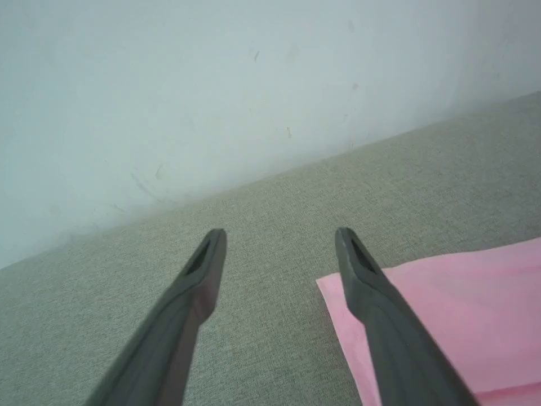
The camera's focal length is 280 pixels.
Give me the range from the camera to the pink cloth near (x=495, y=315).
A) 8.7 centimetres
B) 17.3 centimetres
B) 17.3 centimetres
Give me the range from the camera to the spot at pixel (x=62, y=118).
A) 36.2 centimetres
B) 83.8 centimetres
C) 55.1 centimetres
A) 36.2 centimetres
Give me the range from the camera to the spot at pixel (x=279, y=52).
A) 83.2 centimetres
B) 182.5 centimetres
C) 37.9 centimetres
C) 37.9 centimetres
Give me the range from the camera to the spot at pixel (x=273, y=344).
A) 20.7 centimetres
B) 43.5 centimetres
A) 20.7 centimetres
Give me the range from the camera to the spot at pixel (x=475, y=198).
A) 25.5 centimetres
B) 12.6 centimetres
A) 25.5 centimetres
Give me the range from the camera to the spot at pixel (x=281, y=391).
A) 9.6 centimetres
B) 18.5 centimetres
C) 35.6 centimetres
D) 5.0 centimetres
B) 18.5 centimetres
